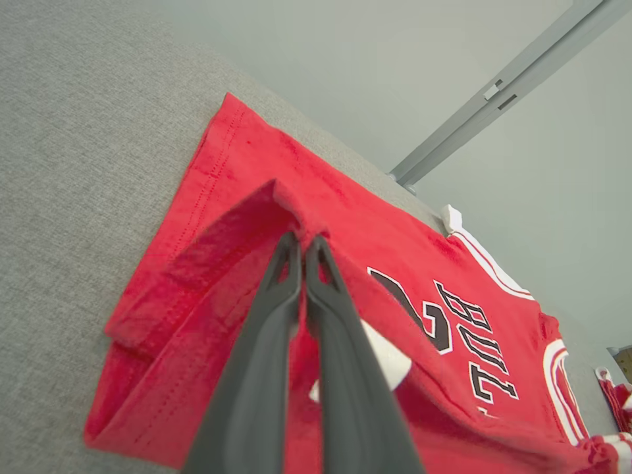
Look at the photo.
range the surface at (586, 345) to the surface at (327, 83): 22 in
the surface at (527, 139) depth (from camera): 24 in
viewer distance to the surface at (327, 83): 23 in
the surface at (586, 345) range from camera: 17 in
the surface at (363, 185) to the surface at (527, 139) dist: 19 in
